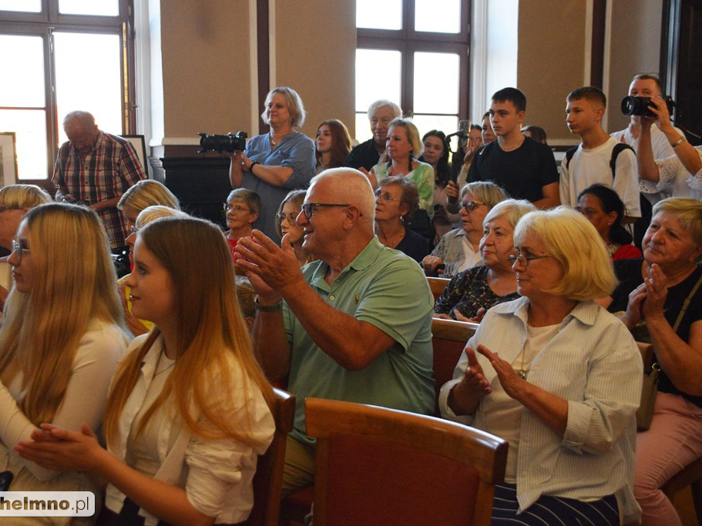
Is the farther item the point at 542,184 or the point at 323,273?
the point at 542,184

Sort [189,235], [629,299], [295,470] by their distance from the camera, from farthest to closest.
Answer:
[629,299] → [295,470] → [189,235]

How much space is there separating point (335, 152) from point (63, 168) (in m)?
1.82

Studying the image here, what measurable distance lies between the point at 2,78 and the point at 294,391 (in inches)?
198

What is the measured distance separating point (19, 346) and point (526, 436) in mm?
1143

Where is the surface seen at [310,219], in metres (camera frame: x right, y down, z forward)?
(-0.11, -0.12, 2.11)

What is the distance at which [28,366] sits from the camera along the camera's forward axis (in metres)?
1.67

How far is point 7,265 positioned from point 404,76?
4.80m

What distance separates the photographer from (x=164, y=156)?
5837 millimetres

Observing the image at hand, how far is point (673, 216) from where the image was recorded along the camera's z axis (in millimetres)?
2387

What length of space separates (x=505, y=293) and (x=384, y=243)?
3.47ft

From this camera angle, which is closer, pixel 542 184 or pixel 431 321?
pixel 431 321

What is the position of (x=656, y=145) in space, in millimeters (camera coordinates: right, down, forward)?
(1564, -603, 4060)

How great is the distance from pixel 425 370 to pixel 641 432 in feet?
2.21

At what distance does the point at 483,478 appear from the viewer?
1.33 meters

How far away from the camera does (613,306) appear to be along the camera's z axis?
2.62 m

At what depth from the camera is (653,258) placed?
238cm

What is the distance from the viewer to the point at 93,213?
1.81 metres

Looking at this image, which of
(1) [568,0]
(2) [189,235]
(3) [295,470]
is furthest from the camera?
(1) [568,0]

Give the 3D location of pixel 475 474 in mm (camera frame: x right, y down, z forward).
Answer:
(212, 362, 1350)

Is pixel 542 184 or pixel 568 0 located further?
pixel 568 0

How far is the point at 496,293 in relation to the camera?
2.75m

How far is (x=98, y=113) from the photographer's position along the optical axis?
6289 millimetres
